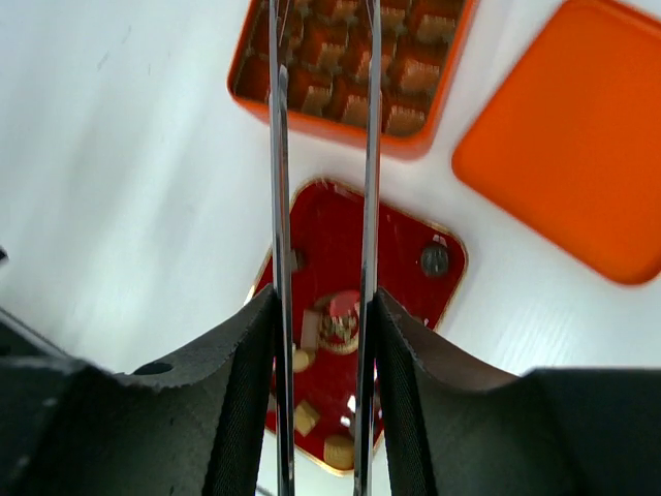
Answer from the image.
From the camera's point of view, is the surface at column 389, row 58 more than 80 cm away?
No
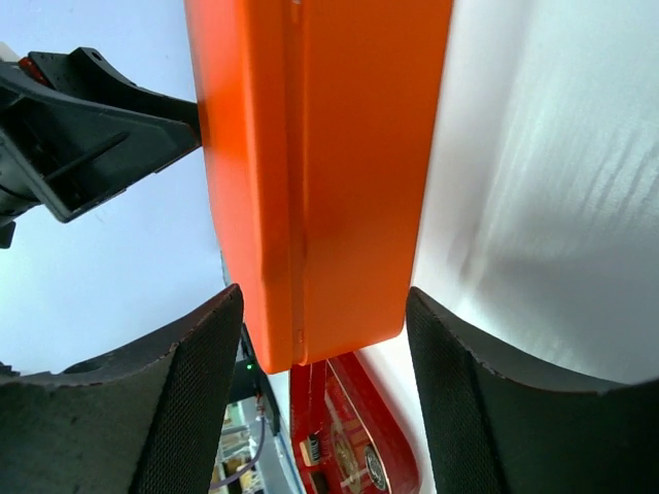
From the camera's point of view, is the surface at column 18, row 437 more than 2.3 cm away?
Yes
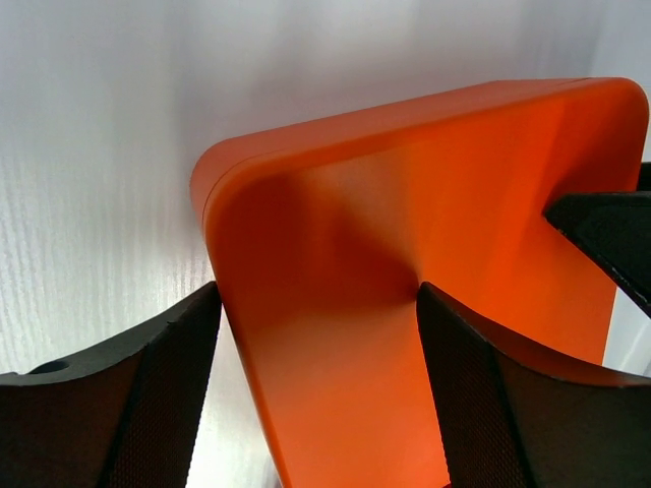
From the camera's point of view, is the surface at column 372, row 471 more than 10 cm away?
Yes
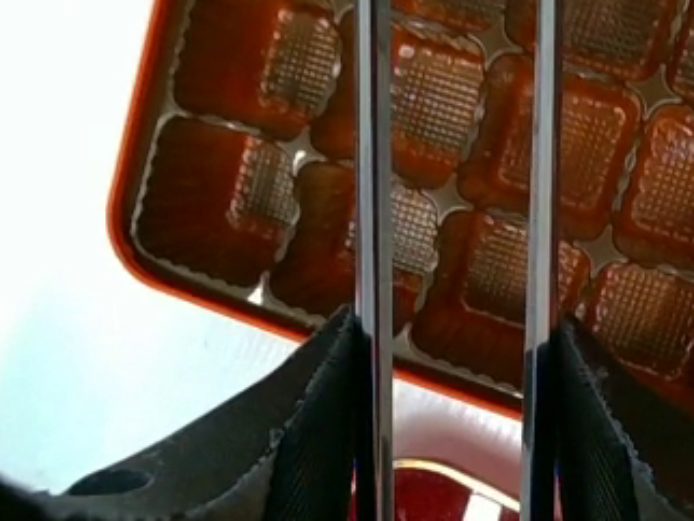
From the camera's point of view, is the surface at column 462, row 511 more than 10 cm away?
Yes
